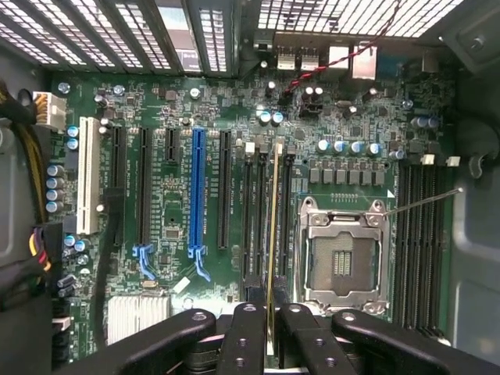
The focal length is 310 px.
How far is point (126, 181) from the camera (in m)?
0.24
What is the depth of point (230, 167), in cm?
24.1
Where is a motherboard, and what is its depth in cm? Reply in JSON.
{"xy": [247, 183], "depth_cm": 24.1}
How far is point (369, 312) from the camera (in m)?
0.24
